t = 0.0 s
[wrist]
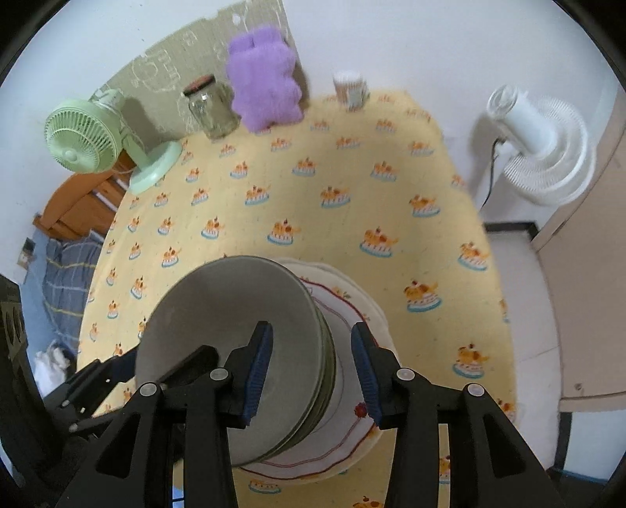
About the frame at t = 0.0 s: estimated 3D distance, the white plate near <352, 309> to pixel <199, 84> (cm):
47.6
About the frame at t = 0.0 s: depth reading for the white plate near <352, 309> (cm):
18.9
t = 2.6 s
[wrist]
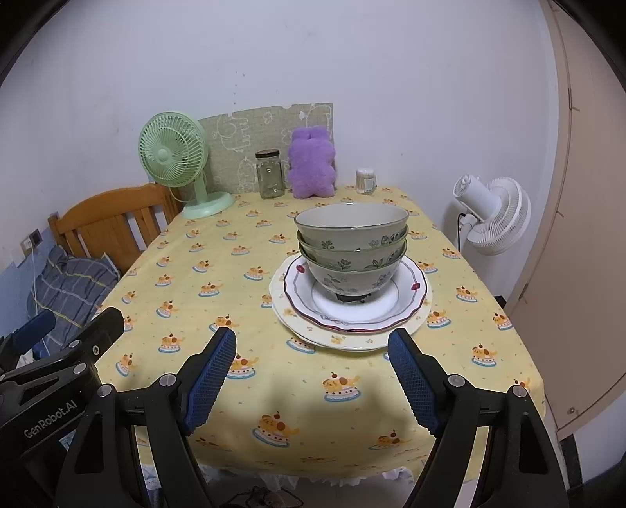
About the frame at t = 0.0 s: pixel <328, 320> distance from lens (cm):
19.8
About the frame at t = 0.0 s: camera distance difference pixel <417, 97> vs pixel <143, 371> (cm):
30.9
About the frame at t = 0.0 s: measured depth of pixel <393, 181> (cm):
29.7
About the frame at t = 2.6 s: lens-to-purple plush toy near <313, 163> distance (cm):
62.5
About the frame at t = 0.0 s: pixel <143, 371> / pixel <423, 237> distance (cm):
29.1
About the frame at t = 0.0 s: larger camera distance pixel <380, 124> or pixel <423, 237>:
pixel <380, 124>
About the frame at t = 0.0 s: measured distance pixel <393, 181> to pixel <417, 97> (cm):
34.3
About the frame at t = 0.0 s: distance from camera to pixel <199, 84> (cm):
32.5
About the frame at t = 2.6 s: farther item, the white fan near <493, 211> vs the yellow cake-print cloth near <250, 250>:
white fan
